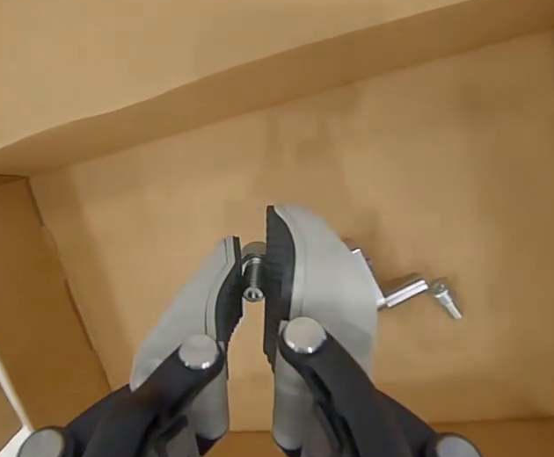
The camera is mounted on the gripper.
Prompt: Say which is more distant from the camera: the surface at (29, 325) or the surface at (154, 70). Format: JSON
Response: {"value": "surface at (29, 325)"}

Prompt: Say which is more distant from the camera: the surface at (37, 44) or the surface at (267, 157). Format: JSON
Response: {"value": "surface at (267, 157)"}

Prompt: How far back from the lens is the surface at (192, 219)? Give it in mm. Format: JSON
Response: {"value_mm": 244}

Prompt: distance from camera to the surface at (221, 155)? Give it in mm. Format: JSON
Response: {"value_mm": 231}

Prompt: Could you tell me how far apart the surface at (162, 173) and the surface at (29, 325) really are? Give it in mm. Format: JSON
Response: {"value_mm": 123}

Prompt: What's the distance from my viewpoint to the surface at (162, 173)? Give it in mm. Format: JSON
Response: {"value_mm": 240}

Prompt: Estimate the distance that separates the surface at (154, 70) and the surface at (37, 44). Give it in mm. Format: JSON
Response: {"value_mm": 63}

